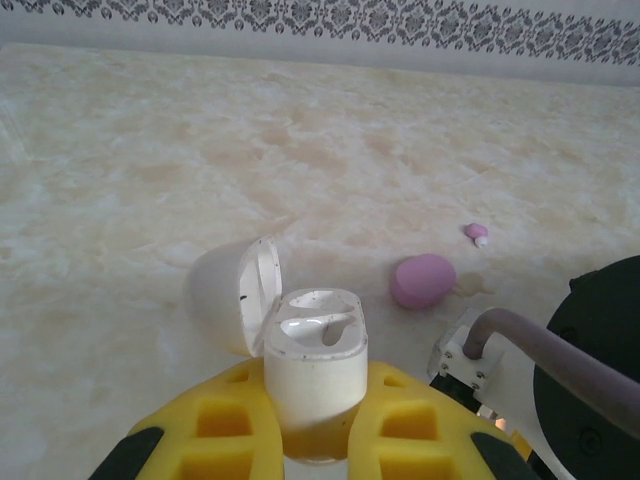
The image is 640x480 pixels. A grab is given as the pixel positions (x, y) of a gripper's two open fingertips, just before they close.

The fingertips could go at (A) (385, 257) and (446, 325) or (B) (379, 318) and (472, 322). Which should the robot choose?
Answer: A

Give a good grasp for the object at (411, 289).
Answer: [[399, 261], [441, 315]]

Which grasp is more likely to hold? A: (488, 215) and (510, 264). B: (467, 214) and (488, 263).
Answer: B

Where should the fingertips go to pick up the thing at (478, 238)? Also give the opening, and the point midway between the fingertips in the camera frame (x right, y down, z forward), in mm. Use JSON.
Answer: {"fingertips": [[460, 238], [492, 236]], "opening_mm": 38, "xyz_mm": [171, -6, 411]}

